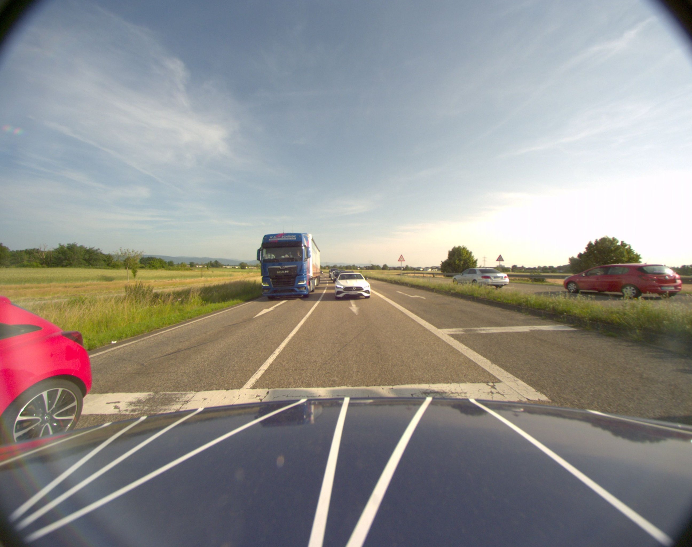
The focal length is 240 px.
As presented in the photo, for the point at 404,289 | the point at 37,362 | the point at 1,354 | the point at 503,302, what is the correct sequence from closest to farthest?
the point at 1,354, the point at 37,362, the point at 503,302, the point at 404,289

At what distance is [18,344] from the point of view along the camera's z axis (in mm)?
2097

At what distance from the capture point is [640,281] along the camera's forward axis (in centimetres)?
987

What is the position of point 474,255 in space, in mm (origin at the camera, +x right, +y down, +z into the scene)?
(21309, -3517, 40749)

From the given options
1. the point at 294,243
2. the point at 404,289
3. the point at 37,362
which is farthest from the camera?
the point at 404,289

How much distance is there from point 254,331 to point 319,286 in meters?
17.7

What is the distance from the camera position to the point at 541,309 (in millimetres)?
7713

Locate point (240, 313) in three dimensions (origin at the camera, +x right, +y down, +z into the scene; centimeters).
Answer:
(-447, 157, 1019)

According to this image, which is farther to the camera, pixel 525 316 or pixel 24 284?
pixel 24 284

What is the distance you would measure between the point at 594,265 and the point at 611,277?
69.0 ft

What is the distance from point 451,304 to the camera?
36.0ft

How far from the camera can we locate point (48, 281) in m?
34.4

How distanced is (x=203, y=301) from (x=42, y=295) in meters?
17.0

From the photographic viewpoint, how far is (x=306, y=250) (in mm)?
13430

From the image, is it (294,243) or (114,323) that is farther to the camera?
(294,243)

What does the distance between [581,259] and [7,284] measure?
6790 cm

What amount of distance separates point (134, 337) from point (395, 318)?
7460mm

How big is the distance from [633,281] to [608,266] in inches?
757

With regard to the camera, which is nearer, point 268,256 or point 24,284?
point 268,256

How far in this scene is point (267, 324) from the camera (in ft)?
25.9

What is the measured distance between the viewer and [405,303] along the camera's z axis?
11.5 meters

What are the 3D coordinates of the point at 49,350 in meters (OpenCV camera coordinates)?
(-2.83, 0.70, 2.31)

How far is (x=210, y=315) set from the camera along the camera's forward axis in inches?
385
